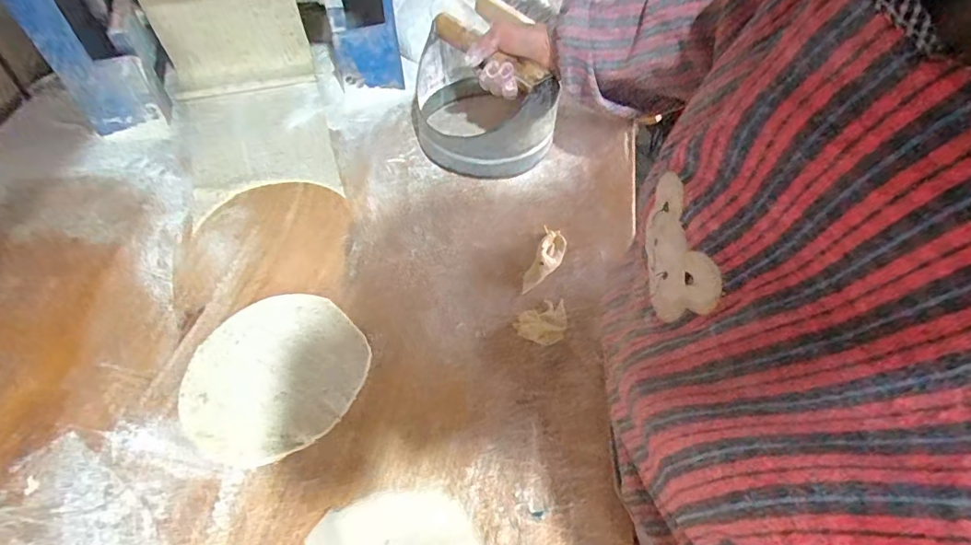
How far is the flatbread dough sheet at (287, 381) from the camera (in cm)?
46.9
